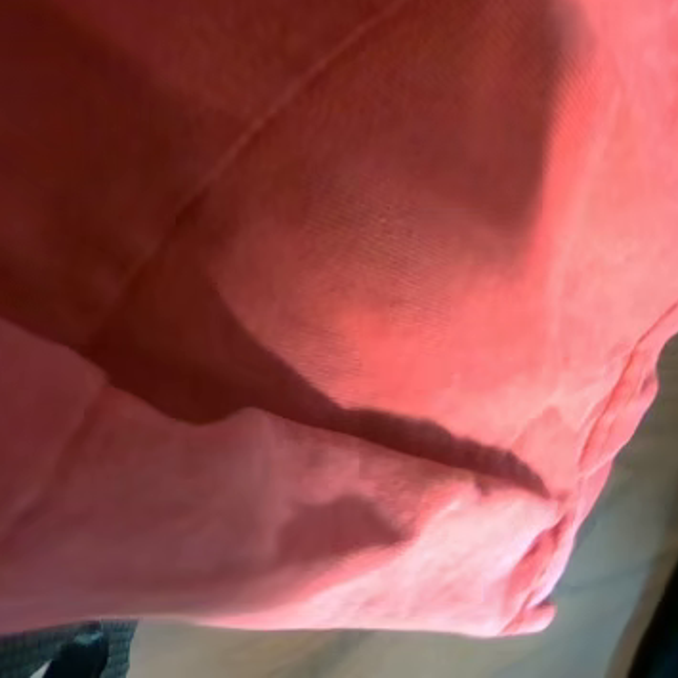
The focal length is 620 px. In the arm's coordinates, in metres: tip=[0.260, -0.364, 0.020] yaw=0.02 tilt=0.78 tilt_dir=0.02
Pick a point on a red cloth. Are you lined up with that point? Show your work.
Red cloth: at (270, 251)
Going straight down, the gripper lands at: (329, 484)
Offset right in the picture ≈ -0.001 m
Offset up in the picture ≈ 0.041 m
Picture right, in the arm's axes = (cos(yaw), sin(yaw)) = (cos(0.02), sin(0.02)) = (1.000, 0.020)
Picture up, in the arm's axes = (-sin(yaw), cos(yaw)) = (-0.020, 1.000)
Move = offset right * picture right + offset up * picture up = -0.001 * (1.000, 0.020) + 0.041 * (-0.020, 1.000) = (-0.002, 0.041) m
New position = tip + move = (0.260, -0.364) + (-0.002, 0.041) = (0.258, -0.323) m
Length of the move = sqrt((-0.002)^2 + 0.041^2) = 0.041 m
Lined up (within 0.02 m)? 0.041 >= 0.02, so no
